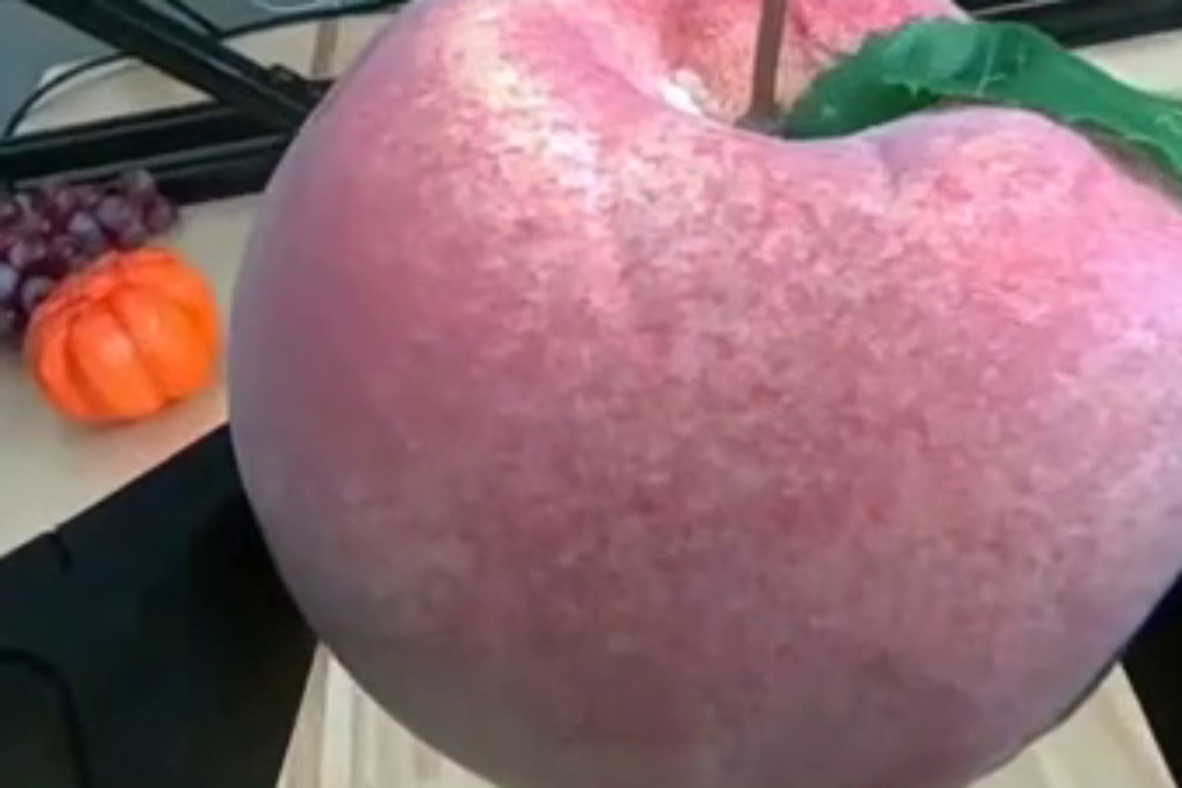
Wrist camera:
Am I right that the peach seen at <737, 360> is wider than 4 centimeters?
a) No
b) Yes
b)
Distance of the peach seen at <737, 360> relative to the pumpkin seen at <120, 332>?
a) 45.5 centimeters
b) 78.2 centimeters
c) 26.5 centimeters
a)
Please tell me the depth of the peach seen at <737, 360> as seen from the camera.
a) 4.6 centimeters
b) 3.3 centimeters
c) 6.6 centimeters
c)
distance from camera to the pumpkin seen at <120, 332>?
a) 46.9 centimeters
b) 75.6 centimeters
c) 29.1 centimeters
a)
